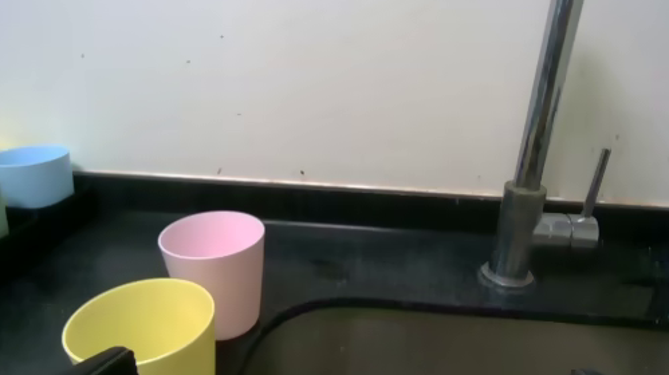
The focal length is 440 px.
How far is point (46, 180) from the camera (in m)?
0.470
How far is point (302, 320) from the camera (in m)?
0.400
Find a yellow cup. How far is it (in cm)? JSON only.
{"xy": [150, 316], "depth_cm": 27.9}
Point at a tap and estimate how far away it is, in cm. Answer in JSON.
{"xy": [528, 228], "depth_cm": 40.8}
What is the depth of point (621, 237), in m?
0.523
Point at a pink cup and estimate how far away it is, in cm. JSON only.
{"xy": [212, 241], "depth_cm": 36.2}
